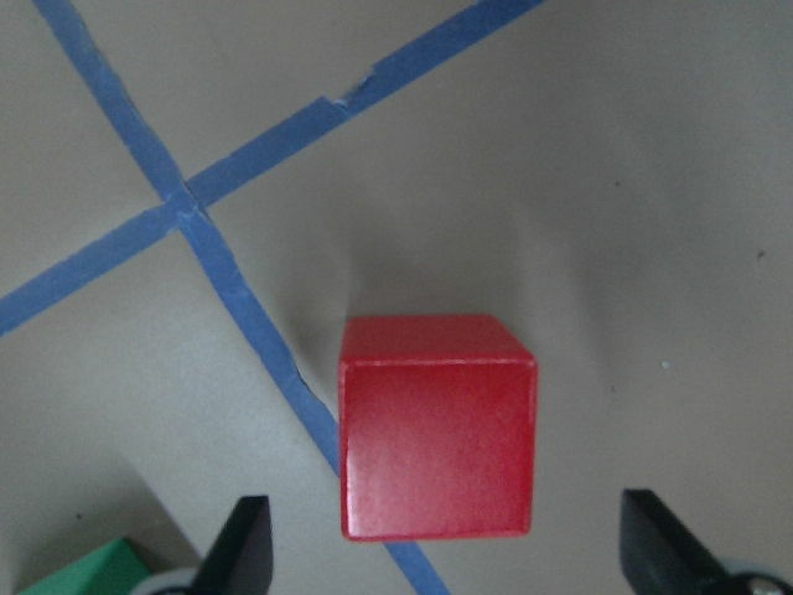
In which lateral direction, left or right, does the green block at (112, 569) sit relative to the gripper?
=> left
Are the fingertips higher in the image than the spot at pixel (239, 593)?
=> yes
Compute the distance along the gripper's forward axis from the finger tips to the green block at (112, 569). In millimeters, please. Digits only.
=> 19
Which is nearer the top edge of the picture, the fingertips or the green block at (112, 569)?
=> the fingertips
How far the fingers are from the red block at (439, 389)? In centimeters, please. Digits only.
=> 4.0
